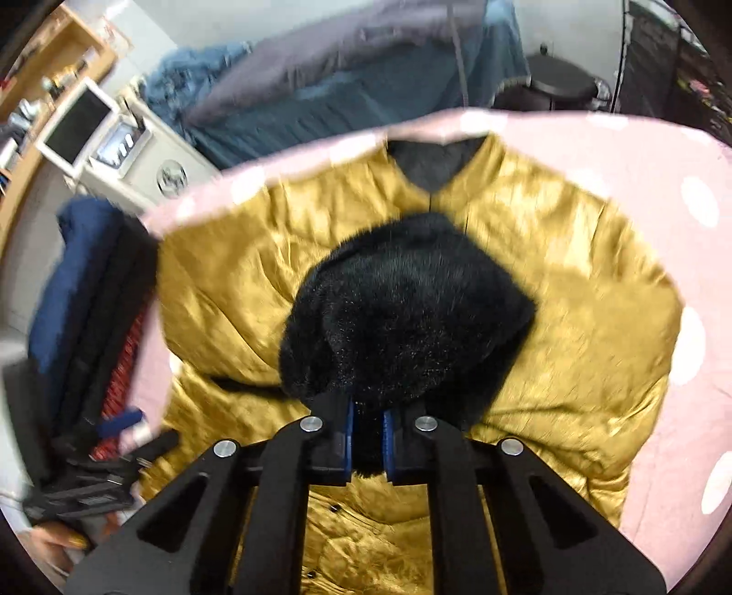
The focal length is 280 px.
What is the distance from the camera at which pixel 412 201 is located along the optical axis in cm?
26.5

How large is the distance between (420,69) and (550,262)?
0.666 metres

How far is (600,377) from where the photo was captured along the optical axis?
4.83 inches

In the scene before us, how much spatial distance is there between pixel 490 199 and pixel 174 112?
5.616 feet

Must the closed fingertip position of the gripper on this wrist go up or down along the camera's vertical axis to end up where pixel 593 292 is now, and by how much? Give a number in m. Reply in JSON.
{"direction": "up", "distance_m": 0.040}

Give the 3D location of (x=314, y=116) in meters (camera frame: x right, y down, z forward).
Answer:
(-0.183, -0.665, 0.866)

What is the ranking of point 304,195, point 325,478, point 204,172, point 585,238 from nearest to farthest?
point 325,478 → point 585,238 → point 304,195 → point 204,172

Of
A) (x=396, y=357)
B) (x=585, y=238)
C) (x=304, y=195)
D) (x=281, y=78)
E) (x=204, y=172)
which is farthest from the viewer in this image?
(x=204, y=172)

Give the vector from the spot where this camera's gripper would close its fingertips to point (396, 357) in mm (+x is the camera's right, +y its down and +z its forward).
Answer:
(11, -14, -27)

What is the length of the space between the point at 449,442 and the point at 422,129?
0.383m

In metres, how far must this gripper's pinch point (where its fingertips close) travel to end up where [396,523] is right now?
0.152

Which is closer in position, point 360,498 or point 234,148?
point 360,498

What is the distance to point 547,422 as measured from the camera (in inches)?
5.53

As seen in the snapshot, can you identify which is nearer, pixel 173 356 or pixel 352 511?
pixel 352 511

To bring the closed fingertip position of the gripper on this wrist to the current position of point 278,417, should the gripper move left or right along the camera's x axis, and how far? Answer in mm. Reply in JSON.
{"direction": "left", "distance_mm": 81}

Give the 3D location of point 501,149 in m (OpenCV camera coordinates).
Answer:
(0.136, -0.147, 0.228)

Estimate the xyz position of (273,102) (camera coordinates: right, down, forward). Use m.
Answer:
(-0.347, -0.749, 0.848)

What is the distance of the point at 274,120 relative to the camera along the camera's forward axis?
3.163 ft

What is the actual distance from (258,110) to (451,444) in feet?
4.164

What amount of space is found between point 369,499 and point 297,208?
1.003ft

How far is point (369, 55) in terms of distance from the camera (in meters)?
0.535

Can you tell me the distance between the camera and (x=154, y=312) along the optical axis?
1.414 feet

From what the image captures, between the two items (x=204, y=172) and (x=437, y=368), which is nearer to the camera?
(x=437, y=368)

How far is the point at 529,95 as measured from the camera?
606mm

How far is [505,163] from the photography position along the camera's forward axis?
8.88 inches

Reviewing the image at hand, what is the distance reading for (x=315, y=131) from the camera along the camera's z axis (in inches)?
37.83

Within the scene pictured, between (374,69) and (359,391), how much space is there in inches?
32.12
